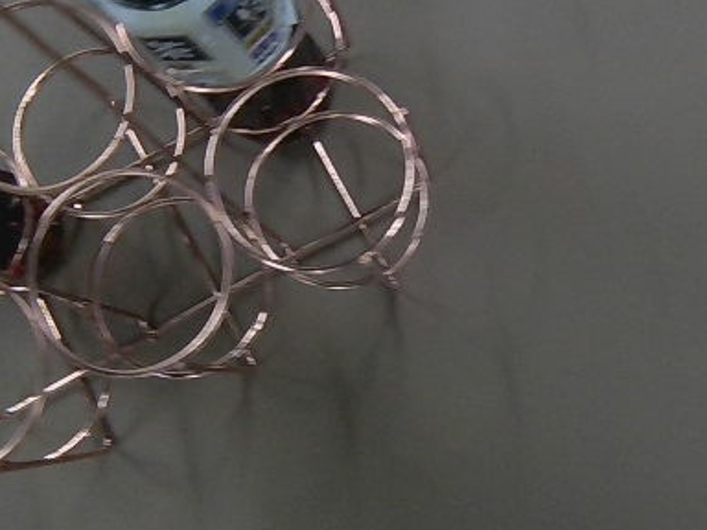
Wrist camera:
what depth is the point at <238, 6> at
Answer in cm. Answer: 31.8
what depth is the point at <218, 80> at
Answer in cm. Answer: 35.8
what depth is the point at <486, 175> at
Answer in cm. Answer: 46.0
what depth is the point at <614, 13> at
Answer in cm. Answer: 46.1
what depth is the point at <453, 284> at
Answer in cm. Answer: 45.5
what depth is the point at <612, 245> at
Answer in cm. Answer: 44.3
